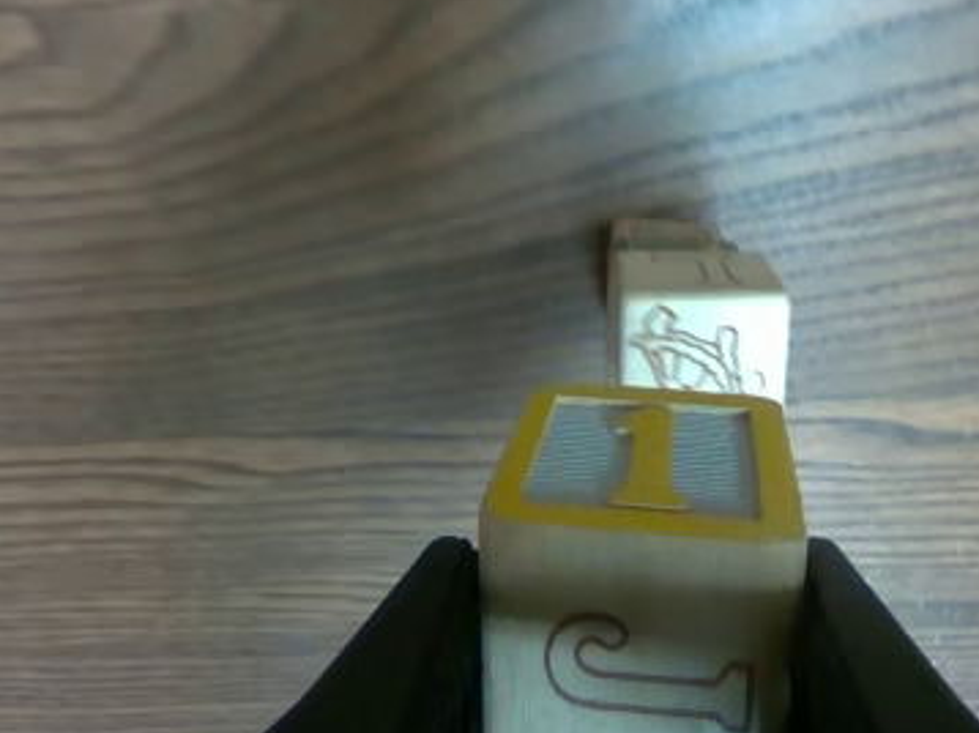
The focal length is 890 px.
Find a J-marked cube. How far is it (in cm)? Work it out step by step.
Location: (641, 515)
Endpoints: (482, 575), (802, 575)
Span in the image = 802 - 482 = 320 px
True span ~ 2.9 cm
Distance = focal length * true span / span in the image = 890 * 2.9 / 320 = 8.1 cm
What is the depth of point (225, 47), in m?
0.231
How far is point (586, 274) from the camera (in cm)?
25.2
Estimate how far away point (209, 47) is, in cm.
23.1
